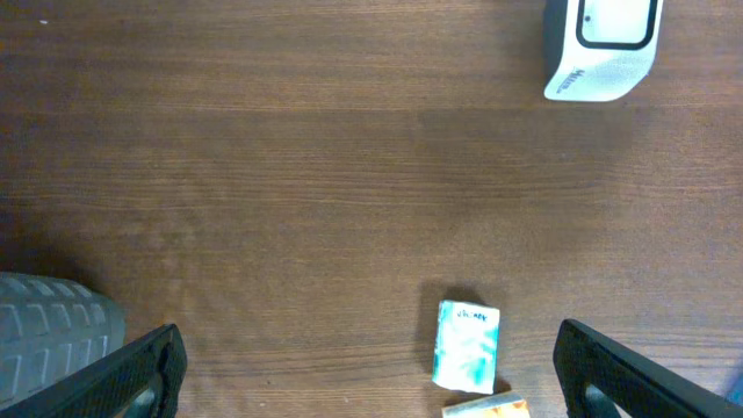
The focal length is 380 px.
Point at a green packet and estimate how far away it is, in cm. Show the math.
Location: (466, 350)
Edges: (462, 390), (471, 303)
Apparent size = sqrt((471 - 462)**2 + (390 - 303)**2) = 87 px
Real size ~ 7.7 cm
Depth = focal length * real size / apparent size = 380 * 7.7 / 87 = 33.6 cm
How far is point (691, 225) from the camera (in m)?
0.394
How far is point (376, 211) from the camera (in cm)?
39.0
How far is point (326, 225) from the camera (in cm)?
38.7
